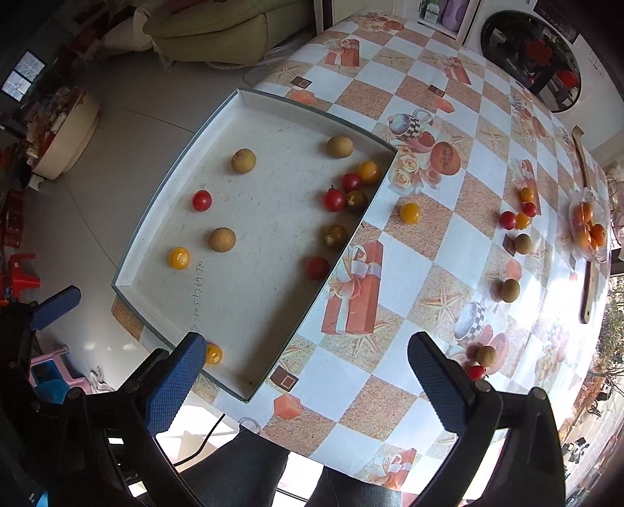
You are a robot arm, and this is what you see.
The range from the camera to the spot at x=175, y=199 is 25 centimeters.
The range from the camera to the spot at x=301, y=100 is 26 centimeters.
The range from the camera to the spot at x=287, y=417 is 22 centimeters.
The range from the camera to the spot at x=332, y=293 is 23 centimeters.
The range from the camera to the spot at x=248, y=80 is 93 centimeters.
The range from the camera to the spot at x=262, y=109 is 26 centimeters.
